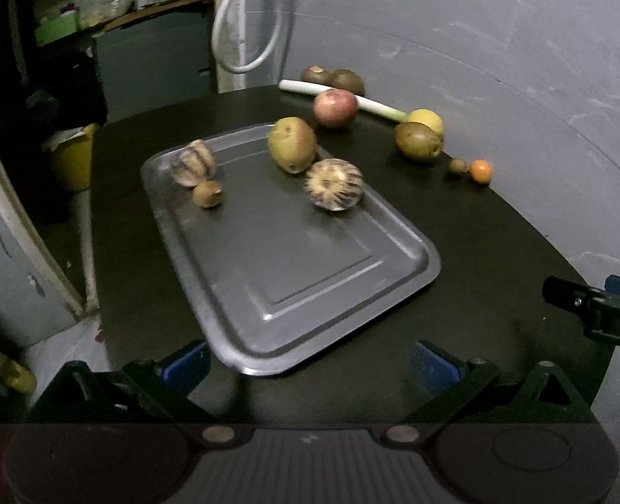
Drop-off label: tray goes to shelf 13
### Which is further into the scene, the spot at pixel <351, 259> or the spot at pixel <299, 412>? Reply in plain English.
The spot at pixel <351, 259> is more distant.

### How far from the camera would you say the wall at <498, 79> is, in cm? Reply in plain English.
The camera is 31.3 cm from the wall at <498, 79>.

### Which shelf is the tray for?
Shelf 13

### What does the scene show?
A dark table with a grey metal tray holds several pieces of fruit or vegetables, some on the tray and others near the back edge. A grey wall curves behind the table. Black gripper parts with blue pads are visible at the bottom of the view.

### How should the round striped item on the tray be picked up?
Grip it gently around its sides and lift it straight up so it doesn't roll or bruise.

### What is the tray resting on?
A dark table

